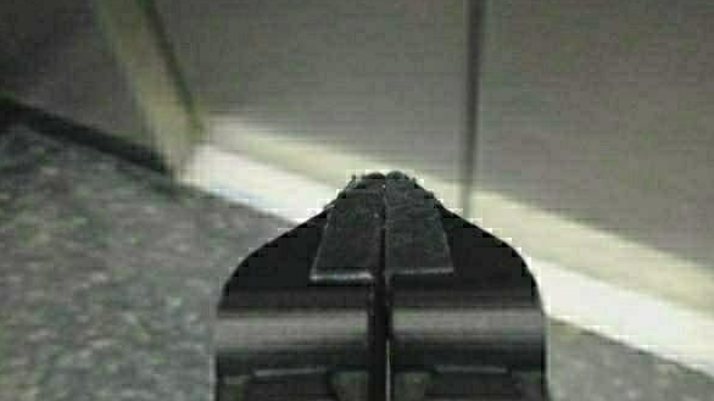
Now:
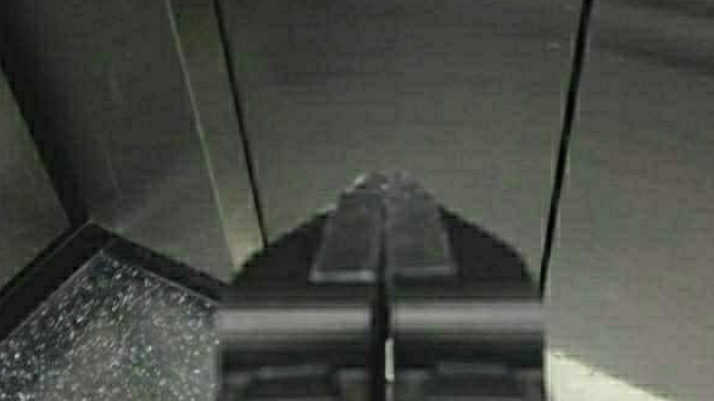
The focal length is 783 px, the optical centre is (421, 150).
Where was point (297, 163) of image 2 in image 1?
[202, 18]
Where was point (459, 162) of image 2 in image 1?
[366, 2]
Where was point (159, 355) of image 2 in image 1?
[91, 227]
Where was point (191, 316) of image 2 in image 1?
[121, 184]
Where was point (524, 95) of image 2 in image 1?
out of view
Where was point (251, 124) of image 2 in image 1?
out of view
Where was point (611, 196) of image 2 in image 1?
[525, 27]
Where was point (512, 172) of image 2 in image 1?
[421, 9]
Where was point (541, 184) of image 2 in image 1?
[453, 20]
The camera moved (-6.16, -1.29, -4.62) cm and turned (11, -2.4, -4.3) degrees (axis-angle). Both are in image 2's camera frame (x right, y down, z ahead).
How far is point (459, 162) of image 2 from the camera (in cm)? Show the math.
Match in image 1: (366, 2)
Lens distortion: small
Corrected for the turn = (366, 2) rotated by (-11, 2.4, 4.3) degrees = (405, 152)
Disparity in x = 405 - 459 = -54 px
Pixels from centre = 405 - 421 = -16 px
Depth = (focal length * move right - pixels from centre * move ahead) / disparity = (783 * (-6.16) - (-16) * (-4.62)) / (-54) = (-4823.28 - 73.92) / (-54) = -4897.2 / (-54) = 90.7 cm
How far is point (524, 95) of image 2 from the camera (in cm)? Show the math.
Match in image 1: out of view, so can't triangulate
Depth by eye ≈ 79.7 cm
